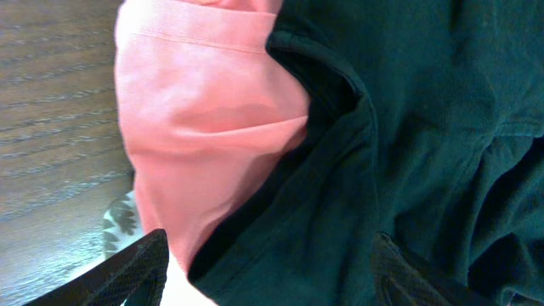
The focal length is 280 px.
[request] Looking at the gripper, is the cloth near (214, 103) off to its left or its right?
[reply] Left.
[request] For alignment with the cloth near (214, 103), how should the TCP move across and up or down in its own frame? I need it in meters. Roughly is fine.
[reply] Left by 0.02 meters, then up by 0.04 meters.
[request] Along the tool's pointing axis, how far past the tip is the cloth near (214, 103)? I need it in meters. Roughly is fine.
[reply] About 0.04 meters.
